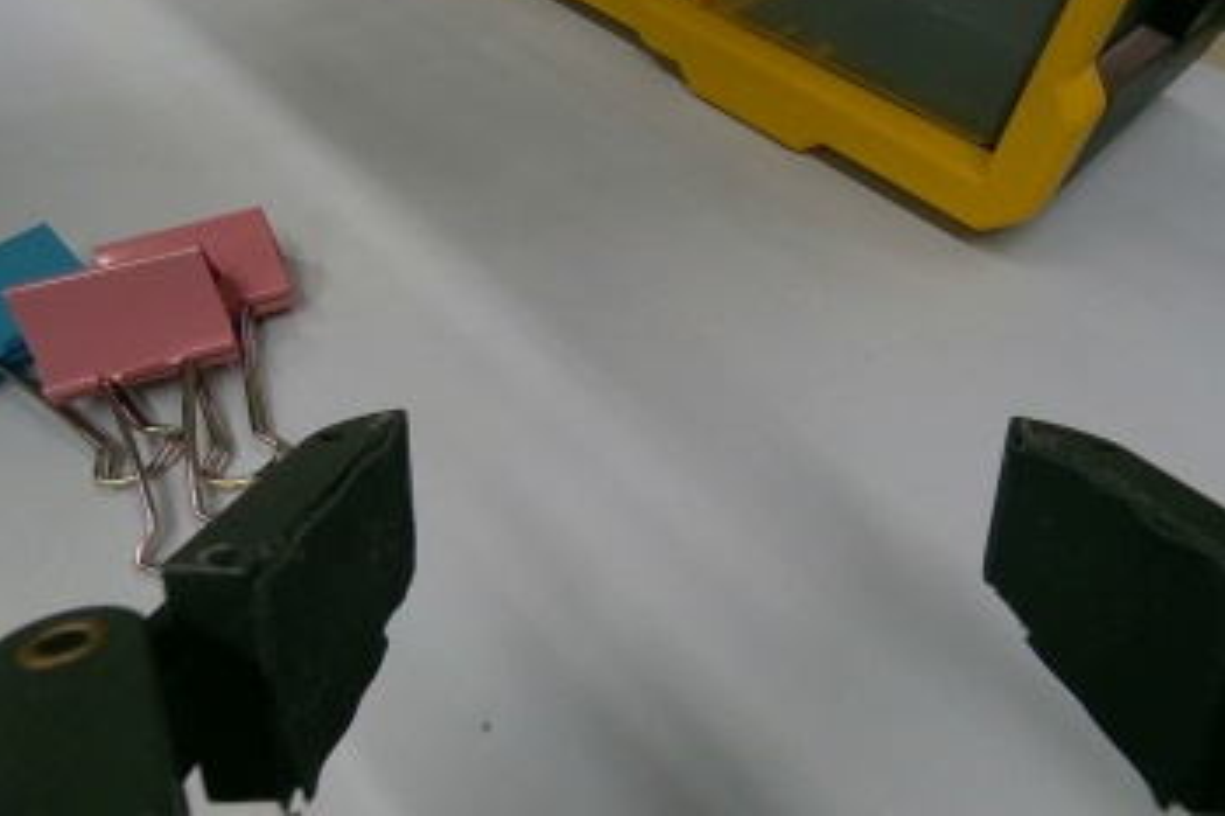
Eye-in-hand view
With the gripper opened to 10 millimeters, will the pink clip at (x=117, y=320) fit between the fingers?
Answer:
Nope
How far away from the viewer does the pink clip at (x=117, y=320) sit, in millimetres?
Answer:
Roughly 177 millimeters
